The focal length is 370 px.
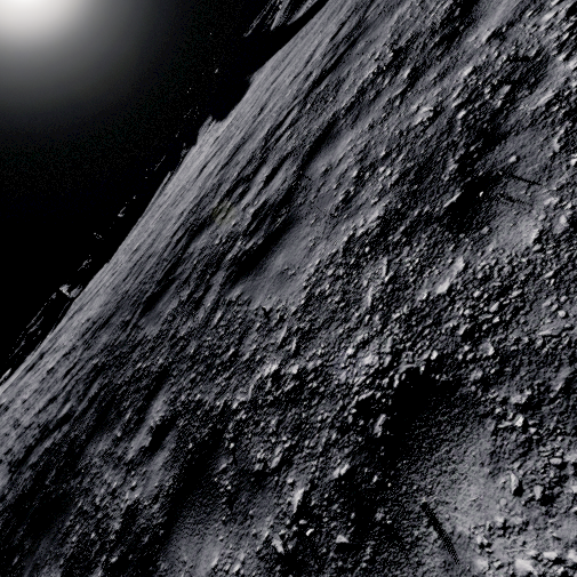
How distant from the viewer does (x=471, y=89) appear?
9.43 ft

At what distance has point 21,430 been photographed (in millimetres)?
12217

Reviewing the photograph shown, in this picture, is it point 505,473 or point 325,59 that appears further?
point 325,59

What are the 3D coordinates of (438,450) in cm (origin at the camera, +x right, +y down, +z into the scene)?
(69, 75, 174)

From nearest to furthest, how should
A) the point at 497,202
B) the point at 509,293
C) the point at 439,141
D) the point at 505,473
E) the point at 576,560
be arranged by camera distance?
the point at 576,560 < the point at 505,473 < the point at 509,293 < the point at 497,202 < the point at 439,141

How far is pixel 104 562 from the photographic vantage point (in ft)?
12.5

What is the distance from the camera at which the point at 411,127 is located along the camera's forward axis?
10.8 feet

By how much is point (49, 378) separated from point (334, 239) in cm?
1497

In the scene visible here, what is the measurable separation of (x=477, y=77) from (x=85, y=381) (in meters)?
9.83

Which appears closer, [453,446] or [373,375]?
[453,446]

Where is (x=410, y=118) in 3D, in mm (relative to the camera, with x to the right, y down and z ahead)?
(1132, -1588, 3387)

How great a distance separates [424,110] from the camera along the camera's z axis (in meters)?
3.27

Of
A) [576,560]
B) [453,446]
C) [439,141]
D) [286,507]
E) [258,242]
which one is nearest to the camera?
[576,560]

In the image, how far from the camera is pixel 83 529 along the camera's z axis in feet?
15.4

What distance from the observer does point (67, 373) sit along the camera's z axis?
1159 cm

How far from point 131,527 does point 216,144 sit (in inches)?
538

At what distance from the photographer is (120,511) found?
411 centimetres

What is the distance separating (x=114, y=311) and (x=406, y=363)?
10.9 m

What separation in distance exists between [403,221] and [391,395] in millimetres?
1303

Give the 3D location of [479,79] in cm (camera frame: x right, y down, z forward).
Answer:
(149, -164, 286)

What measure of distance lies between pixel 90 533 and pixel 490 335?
5.10m

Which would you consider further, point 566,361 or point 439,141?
point 439,141

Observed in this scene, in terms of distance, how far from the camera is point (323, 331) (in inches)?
110
